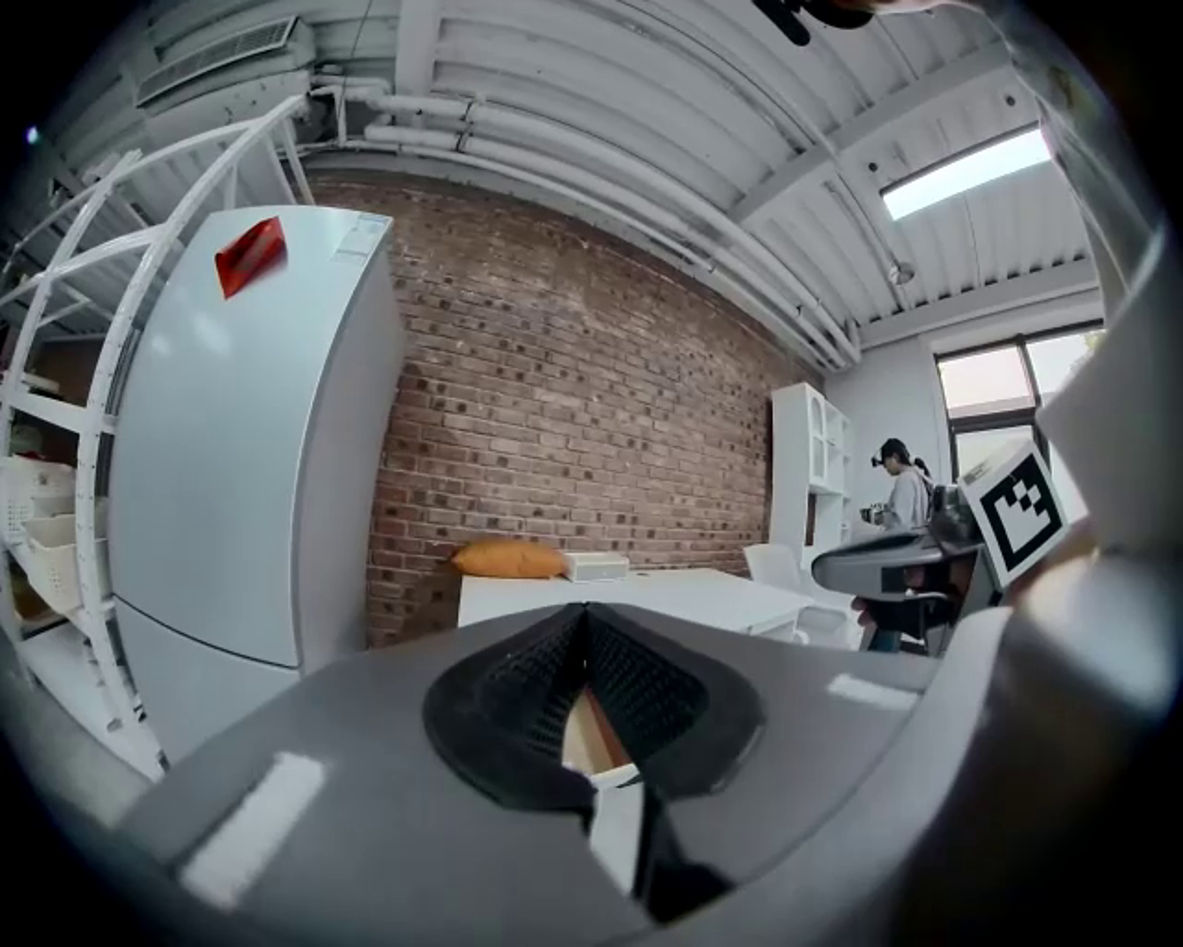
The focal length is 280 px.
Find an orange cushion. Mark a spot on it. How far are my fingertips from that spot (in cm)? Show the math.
Where the fingertips would meet: at (610, 601), depth ≈ 11.0 cm
Orange cushion: at (490, 557), depth ≈ 86.4 cm
Ahead = object depth − fingertip depth = 86.4 − 11.0 = 75.4 cm
Right of the fingertips ≈ -33.4 cm
Down from the fingertips ≈ 22.5 cm
Distance = √(ahead² + right² + down²) = √(75.4² + (-33.4)² + 22.5²) = 85.5 cm
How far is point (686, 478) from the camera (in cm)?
148.0
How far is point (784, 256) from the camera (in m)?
1.648
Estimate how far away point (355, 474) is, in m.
0.608
